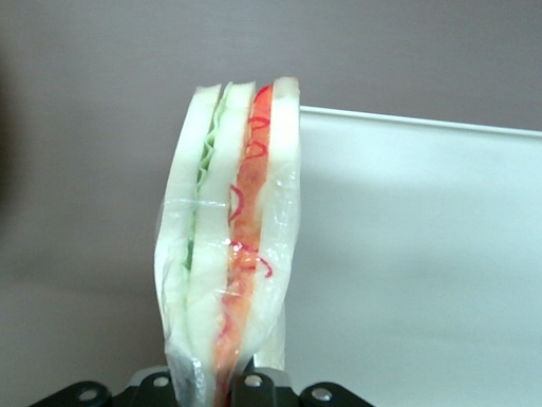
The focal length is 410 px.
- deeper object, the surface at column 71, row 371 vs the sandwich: the surface at column 71, row 371
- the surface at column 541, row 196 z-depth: 32 centimetres
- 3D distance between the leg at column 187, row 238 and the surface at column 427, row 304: leg not visible
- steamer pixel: not in view
